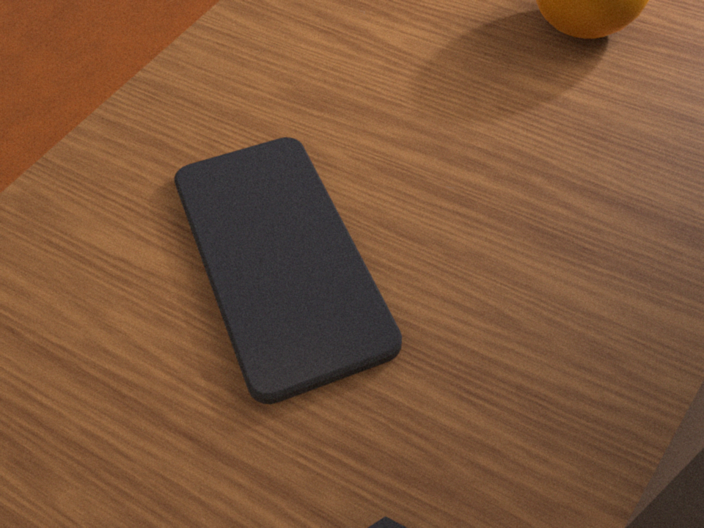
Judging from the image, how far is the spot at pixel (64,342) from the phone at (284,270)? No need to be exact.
11 centimetres.
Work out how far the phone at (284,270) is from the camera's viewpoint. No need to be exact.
35 centimetres.
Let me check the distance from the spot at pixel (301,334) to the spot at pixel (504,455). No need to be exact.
10 centimetres.
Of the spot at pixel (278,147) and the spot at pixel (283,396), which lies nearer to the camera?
The spot at pixel (283,396).
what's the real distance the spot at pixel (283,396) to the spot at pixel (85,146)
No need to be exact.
21 centimetres.
